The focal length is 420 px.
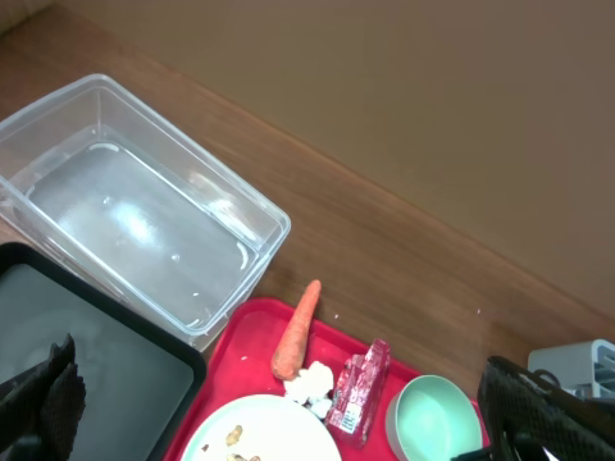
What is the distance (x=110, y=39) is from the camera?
0.673 meters

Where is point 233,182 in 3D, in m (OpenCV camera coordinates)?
(-0.090, -0.058, 0.499)

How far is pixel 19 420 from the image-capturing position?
7.1cm

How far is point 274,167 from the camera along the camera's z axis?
2.187ft

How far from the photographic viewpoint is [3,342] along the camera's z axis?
0.421 metres

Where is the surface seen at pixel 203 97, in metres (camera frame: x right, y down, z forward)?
(-0.175, -0.221, 0.684)

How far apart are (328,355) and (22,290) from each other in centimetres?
37.5

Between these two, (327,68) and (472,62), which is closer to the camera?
(472,62)

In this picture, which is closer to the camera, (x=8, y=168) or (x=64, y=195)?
(x=8, y=168)

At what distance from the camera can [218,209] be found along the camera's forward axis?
568 mm

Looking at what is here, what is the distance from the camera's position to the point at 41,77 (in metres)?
0.592

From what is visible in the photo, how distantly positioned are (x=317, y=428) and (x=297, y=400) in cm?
3.7

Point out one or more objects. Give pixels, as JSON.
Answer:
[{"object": "clear tub", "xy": [127, 224]}]

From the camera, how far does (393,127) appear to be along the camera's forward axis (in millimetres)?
633

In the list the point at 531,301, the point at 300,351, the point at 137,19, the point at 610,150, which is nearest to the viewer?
the point at 300,351

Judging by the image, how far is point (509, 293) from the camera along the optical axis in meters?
0.713

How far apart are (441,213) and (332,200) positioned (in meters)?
0.197

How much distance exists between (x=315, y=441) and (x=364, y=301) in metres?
0.205
